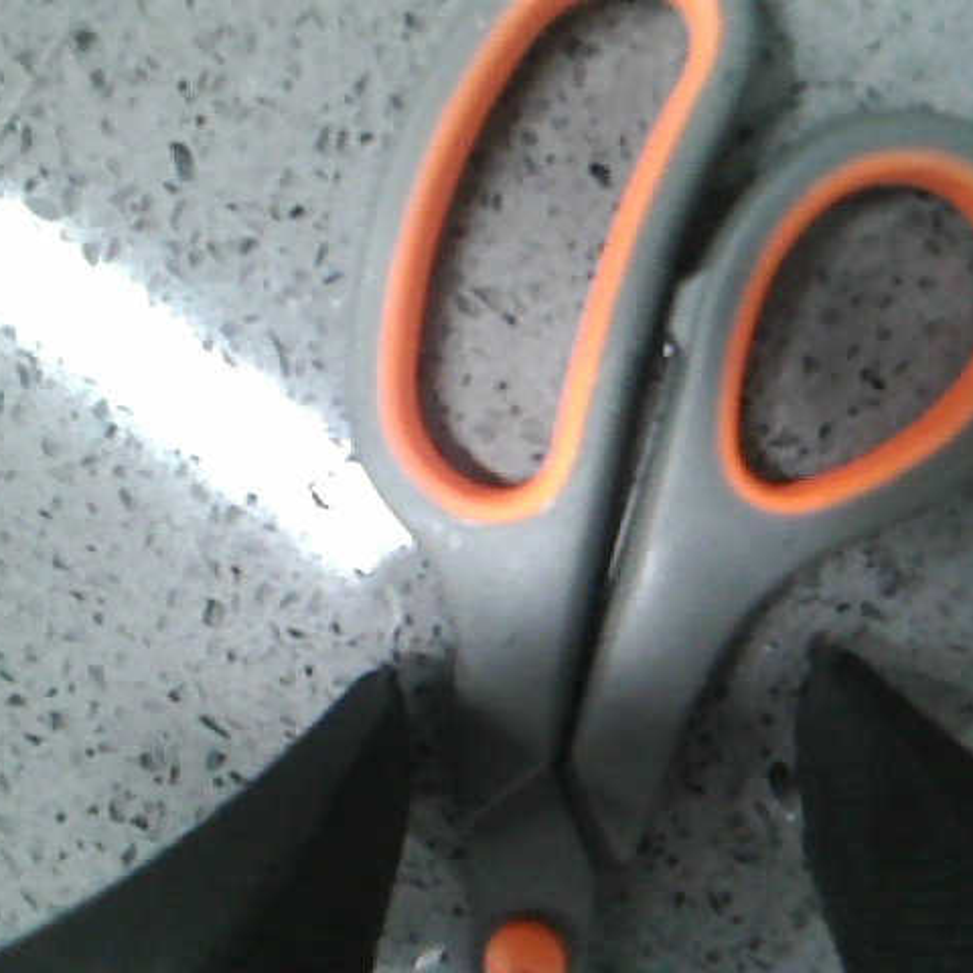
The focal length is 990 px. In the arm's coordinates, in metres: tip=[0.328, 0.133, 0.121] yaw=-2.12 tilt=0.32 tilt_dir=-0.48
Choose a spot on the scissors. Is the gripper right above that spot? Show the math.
Scissors: pixel (601, 588)
Spot straight below the gripper: (617, 732)
Gap right in the picture ≈ -0.001 m
Gap up in the picture ≈ 0.017 m
Picture right, in the arm's axes = (cos(yaw), sin(yaw)) = (cos(-2.12), sin(-2.12)) = (-0.522, -0.853)
Picture up, in the arm's axes = (-sin(yaw), cos(yaw)) = (0.853, -0.522)
Move = gap right × picture right + gap up × picture up = -0.001 × (-0.522, -0.853) + 0.017 × (0.853, -0.522) = (0.015, -0.008) m
Goal = tip + move = (0.328, 0.133) + (0.015, -0.008) = (0.343, 0.125) m
Length of the move = √(0.015² + (-0.008)²) = 0.017 m
Lined up (within 0.02 m)? 0.017 < 0.02, so yes
